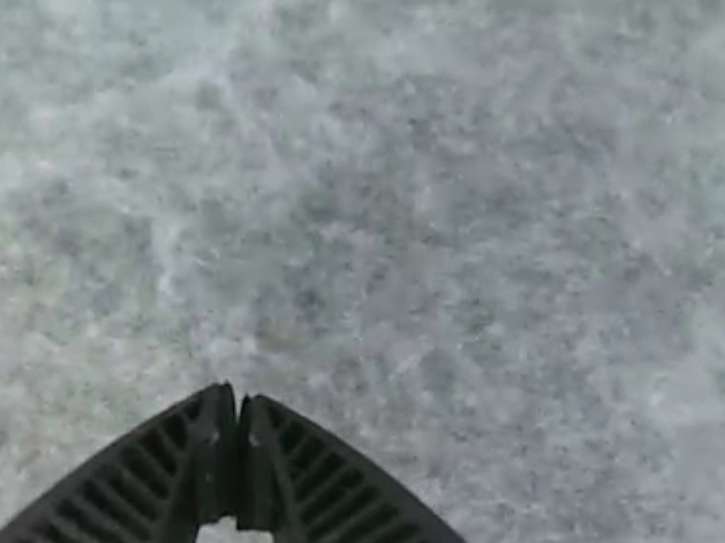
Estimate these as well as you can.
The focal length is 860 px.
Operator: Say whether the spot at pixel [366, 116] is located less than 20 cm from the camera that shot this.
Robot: Yes.
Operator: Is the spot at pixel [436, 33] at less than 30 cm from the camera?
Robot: Yes.
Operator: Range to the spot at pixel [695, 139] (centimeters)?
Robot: 14.5
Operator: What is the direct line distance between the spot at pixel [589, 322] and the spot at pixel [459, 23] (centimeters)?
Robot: 5.3
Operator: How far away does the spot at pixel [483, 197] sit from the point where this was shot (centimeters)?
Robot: 14.2
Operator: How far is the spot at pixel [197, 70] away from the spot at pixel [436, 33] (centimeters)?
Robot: 3.8
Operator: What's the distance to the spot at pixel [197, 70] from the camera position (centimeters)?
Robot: 13.3
